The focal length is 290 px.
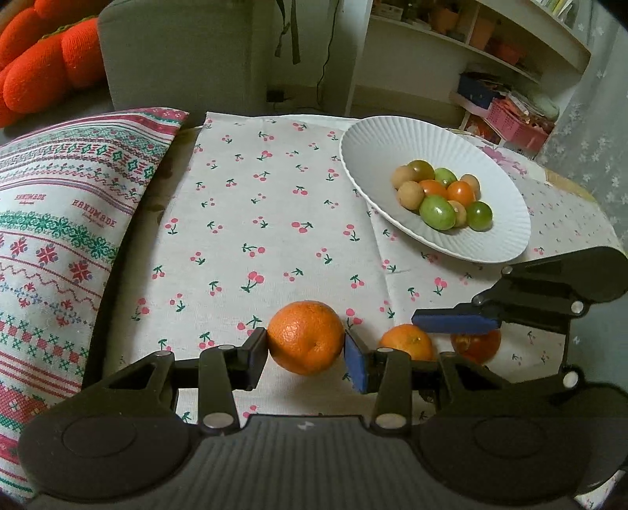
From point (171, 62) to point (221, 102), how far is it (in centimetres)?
8.4

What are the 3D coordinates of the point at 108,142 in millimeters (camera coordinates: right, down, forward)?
(-183, -117, 208)

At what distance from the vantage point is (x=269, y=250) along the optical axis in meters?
0.230

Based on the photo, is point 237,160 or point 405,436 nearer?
point 405,436

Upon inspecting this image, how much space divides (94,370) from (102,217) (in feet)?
0.371

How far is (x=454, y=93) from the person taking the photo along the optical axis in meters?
1.080

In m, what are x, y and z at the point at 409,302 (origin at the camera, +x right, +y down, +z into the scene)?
(0.082, 0.027, 0.217)

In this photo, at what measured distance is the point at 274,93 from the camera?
1.016 metres

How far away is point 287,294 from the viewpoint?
0.210 m

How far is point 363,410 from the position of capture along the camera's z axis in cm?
16.8

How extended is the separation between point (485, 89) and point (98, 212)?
4.529 ft

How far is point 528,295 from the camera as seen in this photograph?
0.398 ft

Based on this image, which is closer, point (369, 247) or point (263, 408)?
point (263, 408)

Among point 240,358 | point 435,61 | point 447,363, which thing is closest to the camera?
point 447,363

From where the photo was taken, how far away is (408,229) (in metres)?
0.198

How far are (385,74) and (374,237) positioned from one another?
3.859 feet

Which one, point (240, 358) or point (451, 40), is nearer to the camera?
point (240, 358)

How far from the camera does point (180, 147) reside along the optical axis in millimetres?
292

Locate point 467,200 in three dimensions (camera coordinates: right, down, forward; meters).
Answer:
(0.156, -0.065, 0.244)

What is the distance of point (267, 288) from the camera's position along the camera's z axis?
21.1 cm

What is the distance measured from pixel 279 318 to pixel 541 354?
24.4 centimetres

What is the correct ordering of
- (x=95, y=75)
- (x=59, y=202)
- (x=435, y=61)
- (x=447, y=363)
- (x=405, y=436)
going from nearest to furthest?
(x=405, y=436), (x=447, y=363), (x=59, y=202), (x=95, y=75), (x=435, y=61)

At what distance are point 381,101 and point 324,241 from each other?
1208mm
